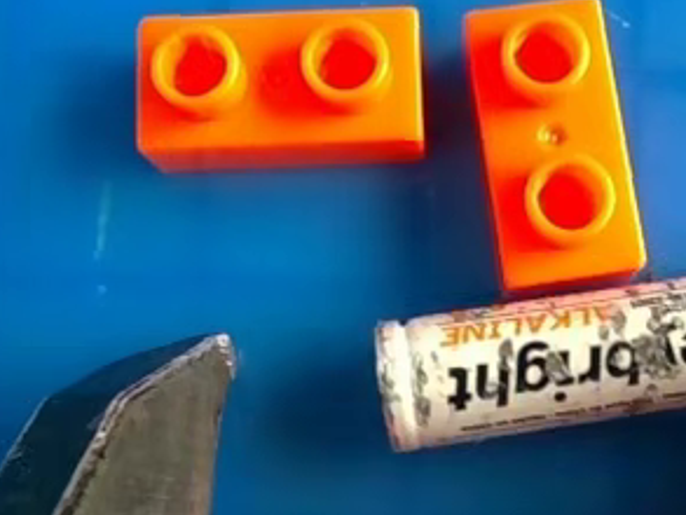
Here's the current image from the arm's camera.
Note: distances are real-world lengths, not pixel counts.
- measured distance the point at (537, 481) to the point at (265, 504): 3.0 centimeters
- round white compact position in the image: no round white compact in view
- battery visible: yes
